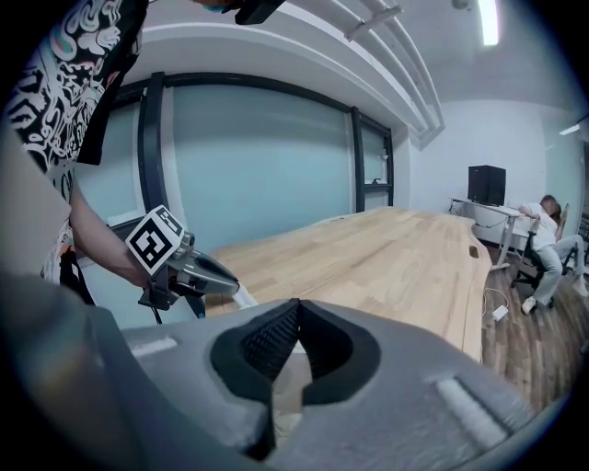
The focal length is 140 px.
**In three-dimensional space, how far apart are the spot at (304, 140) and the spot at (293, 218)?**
Roughly 26 in

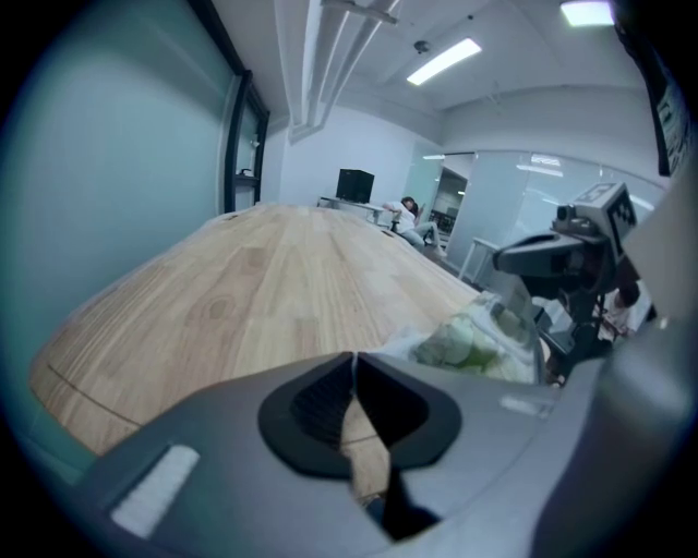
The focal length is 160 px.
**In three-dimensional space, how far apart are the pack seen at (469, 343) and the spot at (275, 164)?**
Roughly 97 in

